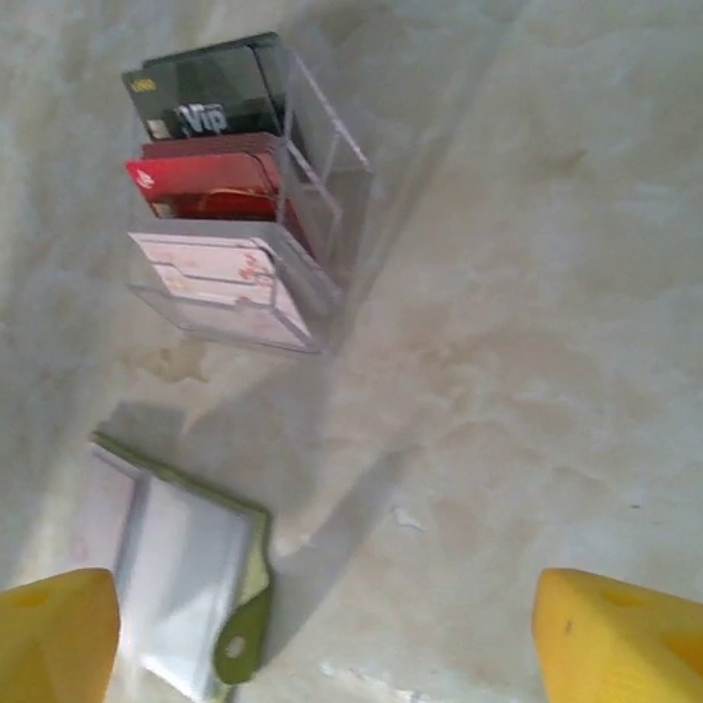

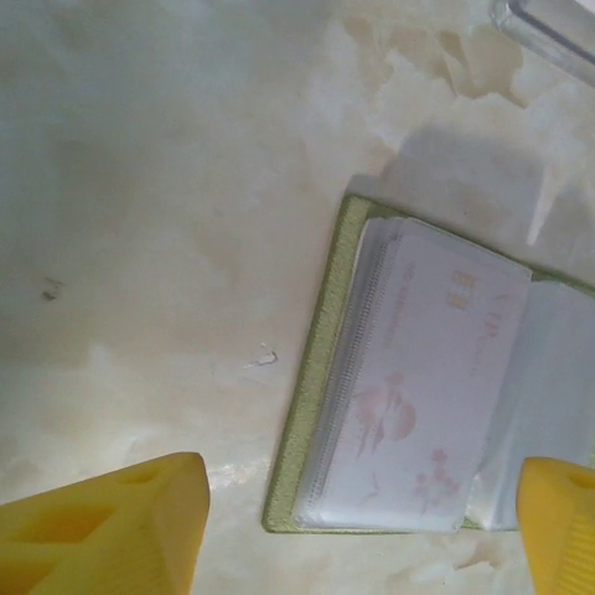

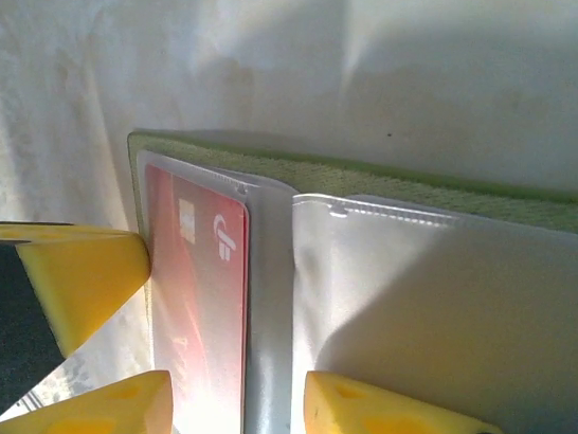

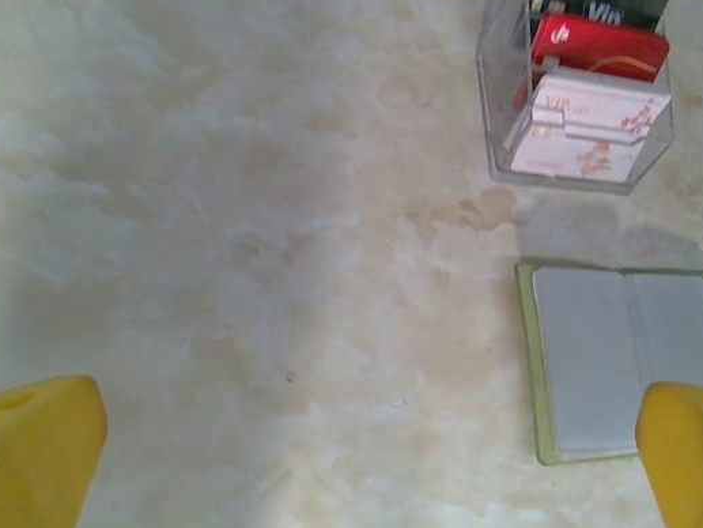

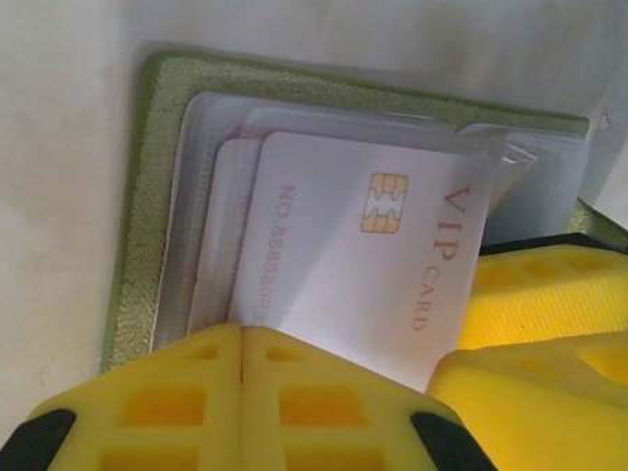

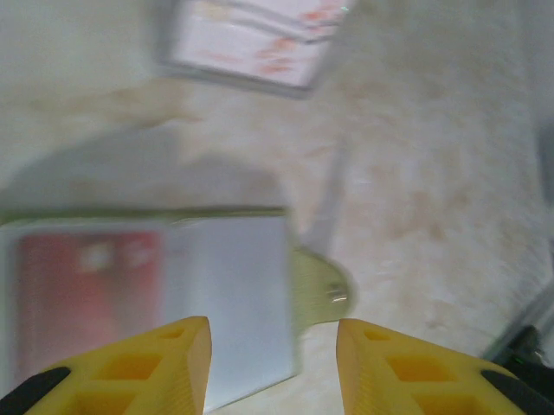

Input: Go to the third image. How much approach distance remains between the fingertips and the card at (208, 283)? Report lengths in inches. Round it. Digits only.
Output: 1
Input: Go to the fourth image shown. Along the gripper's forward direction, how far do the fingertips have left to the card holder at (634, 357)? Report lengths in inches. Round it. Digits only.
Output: 7
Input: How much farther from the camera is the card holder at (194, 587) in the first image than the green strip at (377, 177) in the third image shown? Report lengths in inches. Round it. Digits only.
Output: 9
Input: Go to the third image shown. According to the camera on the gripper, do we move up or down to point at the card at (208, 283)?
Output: up
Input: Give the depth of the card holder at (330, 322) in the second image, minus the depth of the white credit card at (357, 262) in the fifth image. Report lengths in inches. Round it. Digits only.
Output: 2
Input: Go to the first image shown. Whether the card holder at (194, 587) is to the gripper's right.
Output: No.
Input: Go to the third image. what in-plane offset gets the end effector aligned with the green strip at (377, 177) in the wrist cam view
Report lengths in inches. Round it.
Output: 1 right, 2 up
